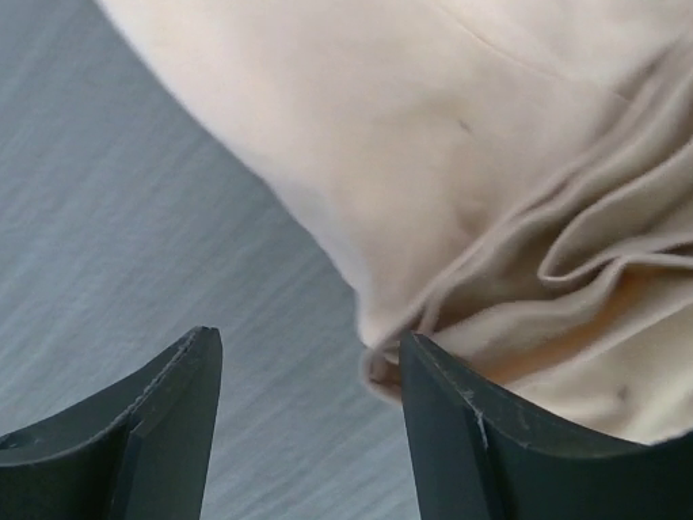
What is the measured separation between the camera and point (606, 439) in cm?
7.6

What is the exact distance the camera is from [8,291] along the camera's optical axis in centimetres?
26.9

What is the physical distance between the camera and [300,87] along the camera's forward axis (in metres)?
0.191

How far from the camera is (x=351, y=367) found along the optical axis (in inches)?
8.88

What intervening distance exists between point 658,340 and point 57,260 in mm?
259

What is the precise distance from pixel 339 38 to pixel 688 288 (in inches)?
5.32

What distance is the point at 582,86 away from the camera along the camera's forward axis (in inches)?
6.96

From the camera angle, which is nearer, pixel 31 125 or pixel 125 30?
pixel 125 30

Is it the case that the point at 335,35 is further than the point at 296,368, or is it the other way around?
the point at 296,368

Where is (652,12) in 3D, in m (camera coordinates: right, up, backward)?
(0.095, 0.076, -0.170)

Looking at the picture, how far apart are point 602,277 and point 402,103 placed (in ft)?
0.283

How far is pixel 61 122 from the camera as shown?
0.827 feet

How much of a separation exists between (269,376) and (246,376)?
0.011 metres

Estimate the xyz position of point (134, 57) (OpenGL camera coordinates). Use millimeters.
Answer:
(-96, 92, -239)

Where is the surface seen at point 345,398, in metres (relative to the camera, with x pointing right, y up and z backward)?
(-0.001, -0.060, -0.228)

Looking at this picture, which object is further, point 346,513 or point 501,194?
point 346,513

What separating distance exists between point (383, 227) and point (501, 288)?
0.145ft

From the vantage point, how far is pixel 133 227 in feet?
0.810

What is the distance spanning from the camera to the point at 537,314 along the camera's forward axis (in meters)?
0.157

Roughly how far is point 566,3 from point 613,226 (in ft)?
0.252

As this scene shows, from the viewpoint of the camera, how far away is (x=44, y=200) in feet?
0.848

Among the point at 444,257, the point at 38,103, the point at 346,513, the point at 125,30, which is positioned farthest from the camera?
the point at 38,103

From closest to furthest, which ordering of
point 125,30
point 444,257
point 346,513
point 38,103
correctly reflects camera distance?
point 444,257
point 125,30
point 346,513
point 38,103
